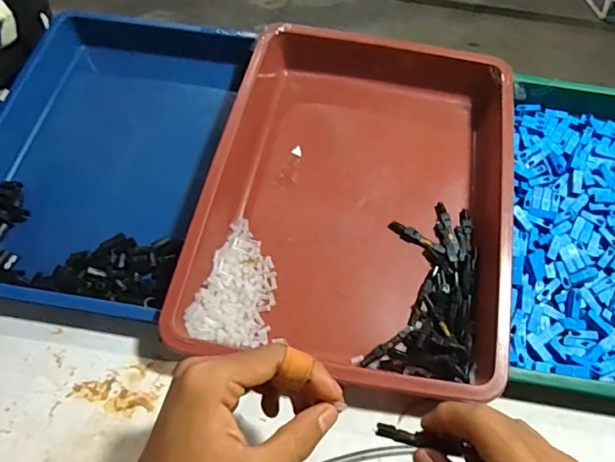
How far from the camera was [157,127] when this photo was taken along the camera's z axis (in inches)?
21.26

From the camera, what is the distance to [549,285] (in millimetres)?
417

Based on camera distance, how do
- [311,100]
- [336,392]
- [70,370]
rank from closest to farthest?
[336,392] → [70,370] → [311,100]

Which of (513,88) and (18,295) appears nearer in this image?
(18,295)

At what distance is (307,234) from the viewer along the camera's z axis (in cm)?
46.9

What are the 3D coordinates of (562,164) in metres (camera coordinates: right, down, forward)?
(0.255, -0.067, 0.459)

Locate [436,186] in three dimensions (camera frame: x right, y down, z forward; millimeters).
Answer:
(131, -46, 478)

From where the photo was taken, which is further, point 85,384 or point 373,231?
point 373,231

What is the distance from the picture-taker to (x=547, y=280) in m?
0.418

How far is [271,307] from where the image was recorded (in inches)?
17.14

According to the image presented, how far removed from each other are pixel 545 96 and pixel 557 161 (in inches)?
3.42

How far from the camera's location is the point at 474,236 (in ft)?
1.454

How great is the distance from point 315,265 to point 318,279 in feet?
0.044

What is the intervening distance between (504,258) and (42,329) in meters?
0.390

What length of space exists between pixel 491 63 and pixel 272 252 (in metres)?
0.297

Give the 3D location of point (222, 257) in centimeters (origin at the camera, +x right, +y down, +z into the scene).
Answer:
(-7.3, 2.2, 44.0)

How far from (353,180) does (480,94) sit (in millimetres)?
168

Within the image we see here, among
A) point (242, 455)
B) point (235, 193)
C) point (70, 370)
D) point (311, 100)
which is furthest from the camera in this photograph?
point (311, 100)

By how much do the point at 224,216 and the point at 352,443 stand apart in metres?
0.217

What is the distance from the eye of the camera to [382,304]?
436 mm

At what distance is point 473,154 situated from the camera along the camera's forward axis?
0.493m

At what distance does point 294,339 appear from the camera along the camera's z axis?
16.72 inches

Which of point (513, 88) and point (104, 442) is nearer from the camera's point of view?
point (104, 442)
